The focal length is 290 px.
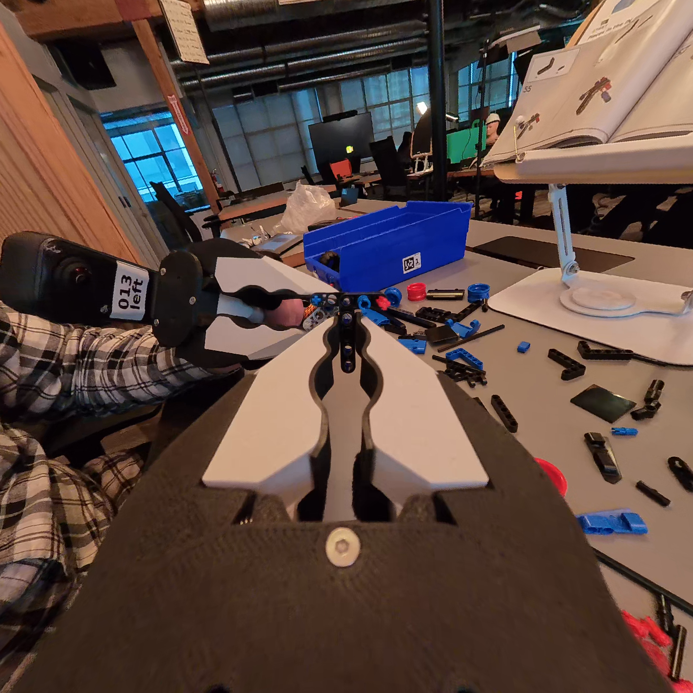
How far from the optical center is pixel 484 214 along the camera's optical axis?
278.6 centimetres

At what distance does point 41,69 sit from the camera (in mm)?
3321

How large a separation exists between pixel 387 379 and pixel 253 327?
0.421ft

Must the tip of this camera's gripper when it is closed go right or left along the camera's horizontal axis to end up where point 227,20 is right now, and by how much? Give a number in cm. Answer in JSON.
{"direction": "left", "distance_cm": 141.1}

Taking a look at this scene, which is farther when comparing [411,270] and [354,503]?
[411,270]

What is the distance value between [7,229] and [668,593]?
0.92m

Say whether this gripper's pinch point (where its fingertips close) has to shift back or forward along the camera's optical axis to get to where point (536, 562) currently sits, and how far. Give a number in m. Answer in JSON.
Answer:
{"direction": "back", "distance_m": 0.101}

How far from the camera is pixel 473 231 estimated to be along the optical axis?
2.427 feet

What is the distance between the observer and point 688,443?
0.21 meters

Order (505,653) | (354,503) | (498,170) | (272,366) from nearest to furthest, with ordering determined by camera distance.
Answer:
(505,653)
(272,366)
(354,503)
(498,170)

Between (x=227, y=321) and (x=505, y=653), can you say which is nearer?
(x=505, y=653)

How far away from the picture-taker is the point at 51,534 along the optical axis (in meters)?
0.20

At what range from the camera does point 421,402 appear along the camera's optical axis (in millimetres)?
84

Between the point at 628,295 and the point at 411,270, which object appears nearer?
the point at 628,295

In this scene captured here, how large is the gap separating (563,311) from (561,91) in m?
0.26

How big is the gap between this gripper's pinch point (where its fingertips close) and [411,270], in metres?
0.45

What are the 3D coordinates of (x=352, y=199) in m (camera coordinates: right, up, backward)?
(0.028, 0.744, -1.474)

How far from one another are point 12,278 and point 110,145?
6.43 m

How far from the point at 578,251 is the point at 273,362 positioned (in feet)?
2.06

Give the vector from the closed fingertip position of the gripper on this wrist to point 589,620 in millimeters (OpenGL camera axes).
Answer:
(37, -57, 107)

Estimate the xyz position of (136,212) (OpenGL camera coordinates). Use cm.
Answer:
(-330.5, 211.7, -457.8)

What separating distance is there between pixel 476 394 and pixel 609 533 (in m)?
0.14

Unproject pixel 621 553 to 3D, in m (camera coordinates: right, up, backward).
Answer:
(0.158, -0.119, -0.167)

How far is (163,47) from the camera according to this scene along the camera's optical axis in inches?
155.39

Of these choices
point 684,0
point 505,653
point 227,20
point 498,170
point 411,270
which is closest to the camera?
point 505,653

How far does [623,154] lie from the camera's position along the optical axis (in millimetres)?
250

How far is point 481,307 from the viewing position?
1.396 feet
